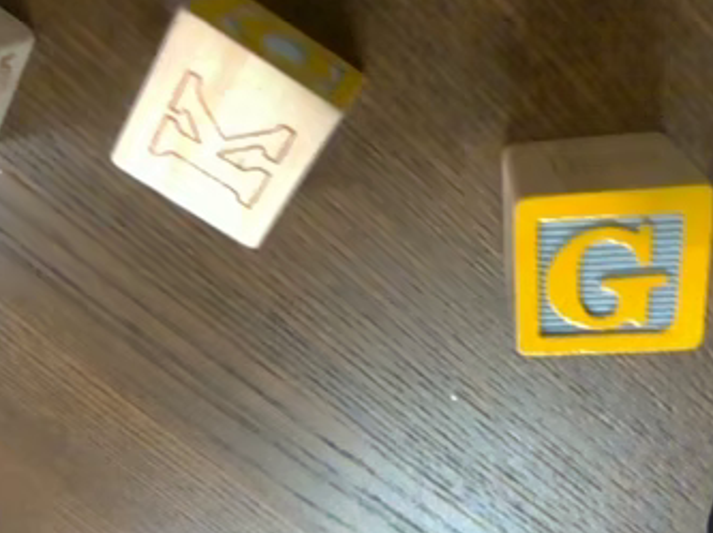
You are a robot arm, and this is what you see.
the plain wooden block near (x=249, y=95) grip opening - 1.2 inches
